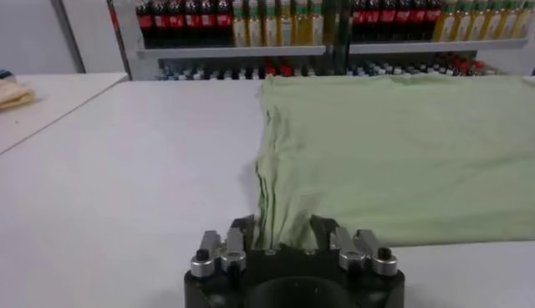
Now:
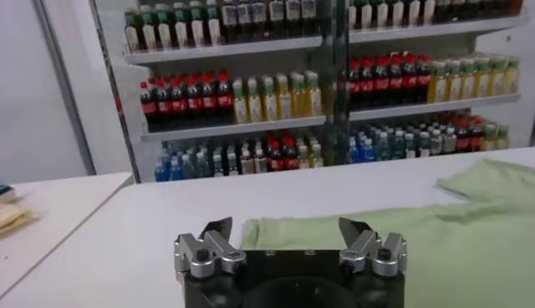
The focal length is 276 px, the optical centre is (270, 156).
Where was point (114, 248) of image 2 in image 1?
[111, 122]
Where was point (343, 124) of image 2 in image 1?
[342, 57]
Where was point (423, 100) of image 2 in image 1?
[428, 38]
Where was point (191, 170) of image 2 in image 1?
hidden
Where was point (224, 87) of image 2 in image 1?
[224, 5]
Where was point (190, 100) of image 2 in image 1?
[187, 16]
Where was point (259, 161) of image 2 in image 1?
hidden
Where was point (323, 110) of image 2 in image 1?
[324, 39]
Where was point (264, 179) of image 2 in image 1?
[252, 84]
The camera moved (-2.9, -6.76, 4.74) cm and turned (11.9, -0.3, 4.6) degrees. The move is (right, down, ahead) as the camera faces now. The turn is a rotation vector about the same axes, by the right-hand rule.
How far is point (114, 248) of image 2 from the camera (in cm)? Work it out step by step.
Match in image 1: (111, 122)
Lens distortion: small
Without the rotation = (111, 122) rotated by (-11.9, 0.3, -4.6) degrees = (113, 192)
Disparity in y = 192 - 248 = -56 px
Pixels from centre = 192 - 156 = 36 px
Depth = (focal length * move down - pixels from centre * move ahead) / disparity = (276 * (-6.76) - 36 * 4.74) / (-56) = (-1865.76 - 170.64) / (-56) = -2036.4 / (-56) = 36.4 cm
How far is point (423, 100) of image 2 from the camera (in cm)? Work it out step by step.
Match in image 1: (428, 38)
Lens distortion: small
Without the rotation = (428, 38) rotated by (-11.9, 0.3, -4.6) degrees = (412, 90)
Disparity in x = 412 - 423 = -11 px
Pixels from centre = 412 - 270 = 142 px
Depth = (focal length * move right - pixels from centre * move ahead) / disparity = (276 * (-2.9) - 142 * 4.74) / (-11) = (-800.4 - 673.08) / (-11) = -1473.48 / (-11) = 134.0 cm
